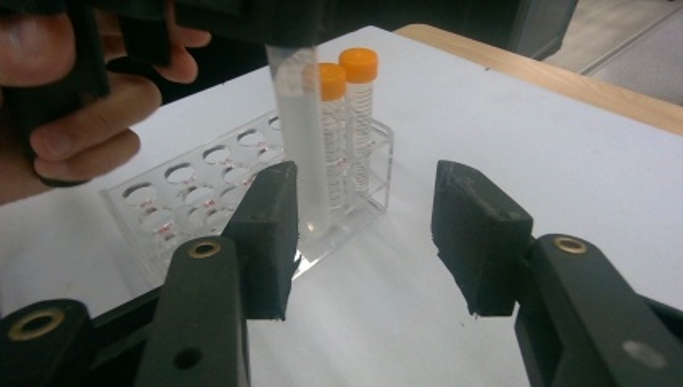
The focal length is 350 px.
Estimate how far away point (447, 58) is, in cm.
43.4
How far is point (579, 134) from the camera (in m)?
0.320
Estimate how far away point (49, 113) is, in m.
0.134
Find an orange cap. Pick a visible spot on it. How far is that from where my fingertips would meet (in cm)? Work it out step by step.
Where the fingertips would meet: pixel (368, 220), depth ≈ 11.2 cm
Orange cap: pixel (360, 60), depth ≈ 18.0 cm
Forward = object depth - fingertip depth = 18.0 - 11.2 = 6.8 cm
Right of the fingertips ≈ 0.1 cm
Down from the fingertips ≈ -7.7 cm
Distance = sqrt(forward^2 + right^2 + down^2) = sqrt(6.8^2 + 0.1^2 + (-7.7)^2) = 10.3 cm
